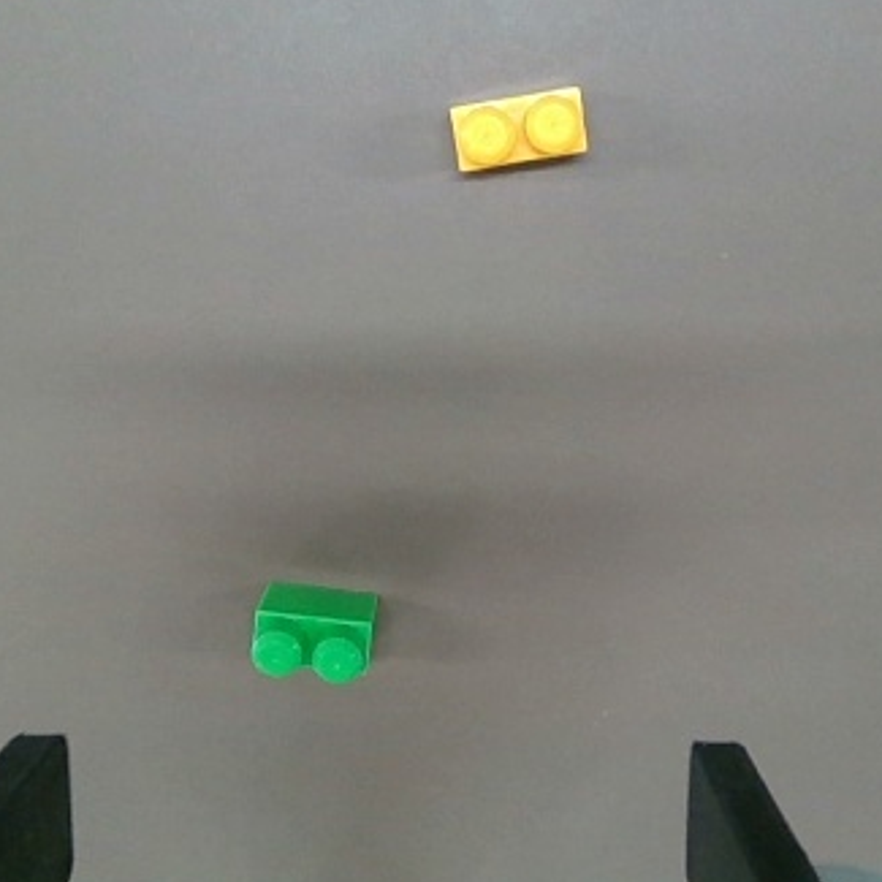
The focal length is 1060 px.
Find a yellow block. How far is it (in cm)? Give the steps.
Location: (535, 126)
Edges: (454, 140), (585, 120)
Span in pixels = sqrt((585 - 454)**2 + (140 - 120)**2) = 133 px
Real span ~ 6.4 cm
Distance from the camera = focal length * real span / span in pixels = 1060 * 6.4 / 133 = 51.0 cm
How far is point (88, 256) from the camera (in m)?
0.54
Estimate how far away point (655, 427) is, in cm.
55.5
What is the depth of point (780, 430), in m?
0.56
